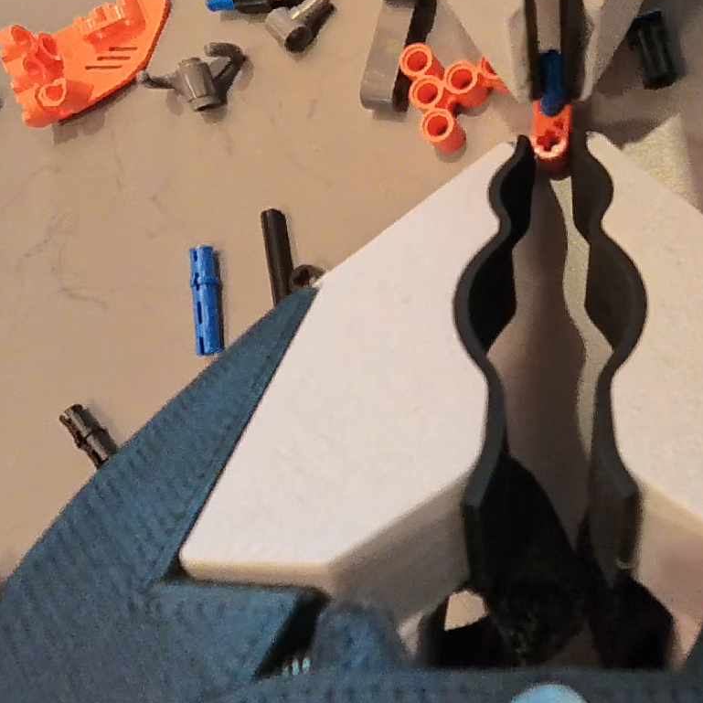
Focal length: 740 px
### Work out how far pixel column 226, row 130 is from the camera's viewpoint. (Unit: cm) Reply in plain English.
Pixel column 226, row 130 sits 18.3 centimetres from the camera.

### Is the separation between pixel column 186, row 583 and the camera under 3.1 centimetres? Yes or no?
No.

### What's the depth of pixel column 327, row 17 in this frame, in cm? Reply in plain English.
Relative to the camera, pixel column 327, row 17 sits at a depth of 17.2 centimetres.

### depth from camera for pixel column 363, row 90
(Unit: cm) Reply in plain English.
Along the camera's viewing axis, pixel column 363, row 90 is 15.8 centimetres out.

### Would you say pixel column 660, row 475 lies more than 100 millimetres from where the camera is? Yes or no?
No.

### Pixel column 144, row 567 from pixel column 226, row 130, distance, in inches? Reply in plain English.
The straight-line distance between pixel column 144, row 567 and pixel column 226, row 130 is 5.1 inches.

